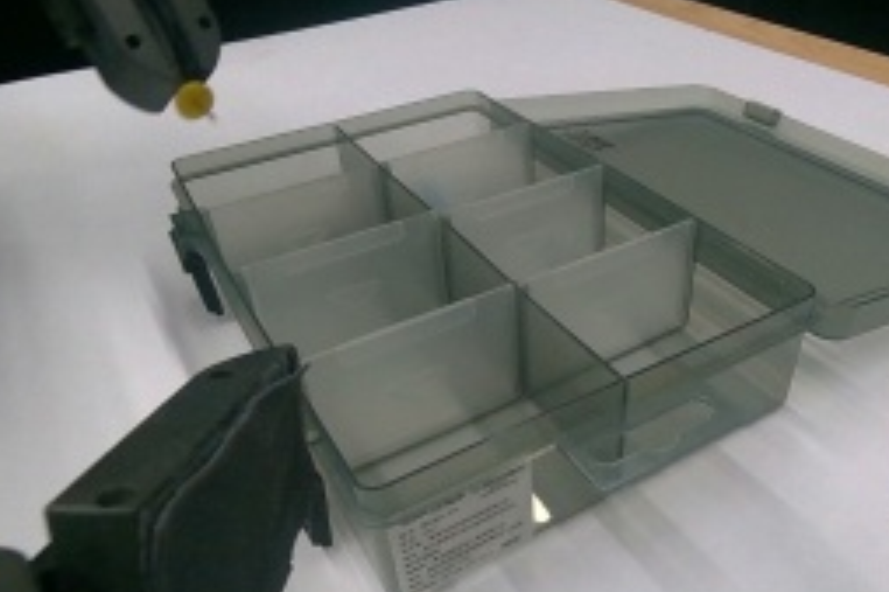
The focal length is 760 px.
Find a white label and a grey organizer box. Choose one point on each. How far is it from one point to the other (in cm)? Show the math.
White label: pixel (477, 523), depth: about 17.2 cm
Grey organizer box: pixel (593, 310), depth: about 22.8 cm
Difference in the image plane: about 5.9 cm
Depth difference = 22.8 - 17.2 = 5.6 cm
Total distance = sqrt(difference in the image plane^2 + depth difference^2) = sqrt(5.9^2 + 5.6^2) = 8.1 cm
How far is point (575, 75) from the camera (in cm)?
45.9
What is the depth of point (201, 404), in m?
0.08
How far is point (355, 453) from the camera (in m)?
0.20
